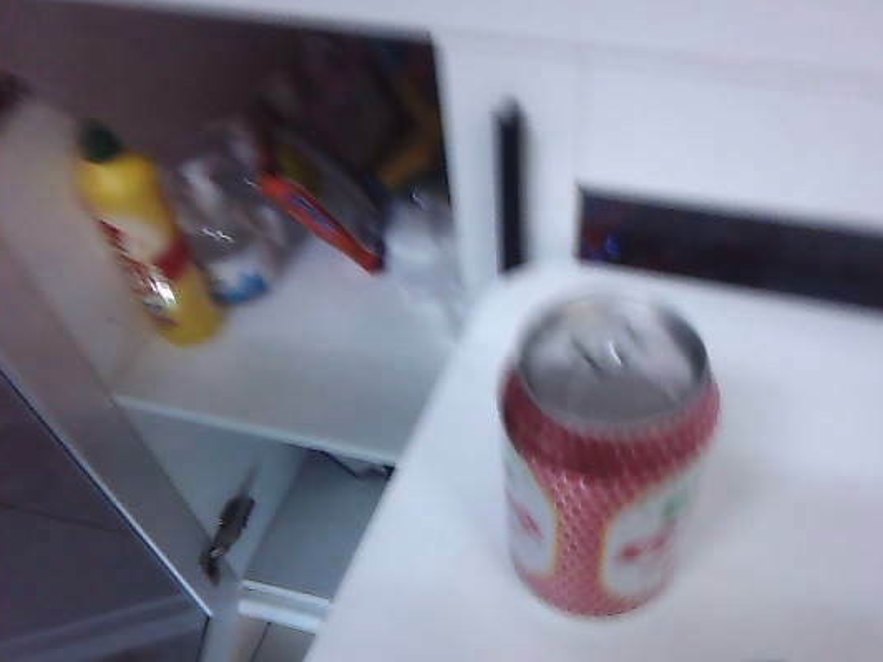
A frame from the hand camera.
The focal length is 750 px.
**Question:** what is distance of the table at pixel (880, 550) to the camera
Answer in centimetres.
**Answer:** It's roughly 29.8 centimeters from the lens.

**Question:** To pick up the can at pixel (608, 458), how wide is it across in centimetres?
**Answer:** It's about 5.7 centimeters across.

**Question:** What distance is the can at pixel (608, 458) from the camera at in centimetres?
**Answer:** Its depth is about 20.2 centimeters.

